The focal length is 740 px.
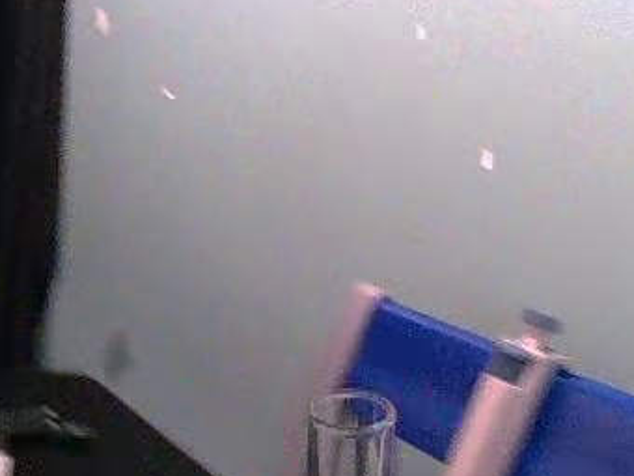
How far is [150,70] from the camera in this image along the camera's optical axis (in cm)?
86.1

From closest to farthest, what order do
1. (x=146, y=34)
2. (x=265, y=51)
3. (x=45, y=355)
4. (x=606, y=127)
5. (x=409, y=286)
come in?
(x=606, y=127) < (x=409, y=286) < (x=265, y=51) < (x=146, y=34) < (x=45, y=355)

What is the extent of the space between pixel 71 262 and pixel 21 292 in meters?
0.10

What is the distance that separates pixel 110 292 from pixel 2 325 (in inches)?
9.00

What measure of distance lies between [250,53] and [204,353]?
31.2 centimetres

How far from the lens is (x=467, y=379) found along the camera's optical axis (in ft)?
1.26

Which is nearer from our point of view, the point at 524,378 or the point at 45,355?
the point at 524,378

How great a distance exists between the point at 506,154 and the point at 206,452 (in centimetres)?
45.9

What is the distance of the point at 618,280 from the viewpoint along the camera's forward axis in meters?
0.45

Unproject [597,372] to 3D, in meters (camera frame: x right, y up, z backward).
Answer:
(0.175, -0.084, -0.455)

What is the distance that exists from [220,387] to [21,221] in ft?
1.50

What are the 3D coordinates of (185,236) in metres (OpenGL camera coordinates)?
(-0.144, 0.001, -0.804)

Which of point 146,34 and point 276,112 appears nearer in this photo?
point 276,112

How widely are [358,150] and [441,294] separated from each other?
14.3 cm

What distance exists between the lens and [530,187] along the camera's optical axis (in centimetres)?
49.2

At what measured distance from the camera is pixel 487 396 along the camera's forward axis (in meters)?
0.34

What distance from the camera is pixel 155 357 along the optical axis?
2.784 feet

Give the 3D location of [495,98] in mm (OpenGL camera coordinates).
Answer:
(123, 96, -514)

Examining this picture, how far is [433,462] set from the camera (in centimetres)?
54.1

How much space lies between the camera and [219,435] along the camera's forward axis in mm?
752

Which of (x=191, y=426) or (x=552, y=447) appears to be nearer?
(x=552, y=447)

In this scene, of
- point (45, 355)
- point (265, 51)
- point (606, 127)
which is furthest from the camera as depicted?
point (45, 355)

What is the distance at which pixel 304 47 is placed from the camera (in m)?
0.66
